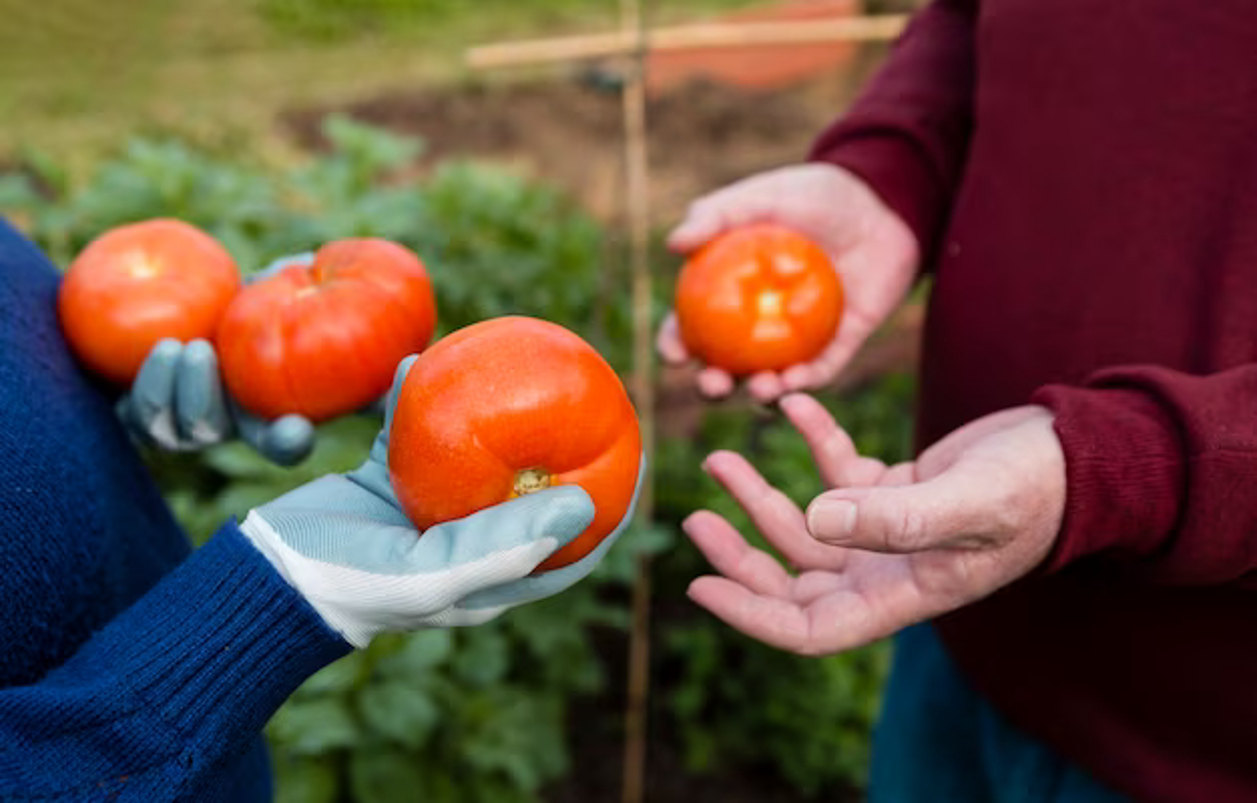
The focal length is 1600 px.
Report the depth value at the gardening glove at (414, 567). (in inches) 22.1
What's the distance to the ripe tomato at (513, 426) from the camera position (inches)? 23.0
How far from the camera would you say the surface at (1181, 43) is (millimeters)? 626
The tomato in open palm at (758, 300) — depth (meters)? 0.752
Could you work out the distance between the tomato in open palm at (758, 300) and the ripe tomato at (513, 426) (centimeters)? 20.4
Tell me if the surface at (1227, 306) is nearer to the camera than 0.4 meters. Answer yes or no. no
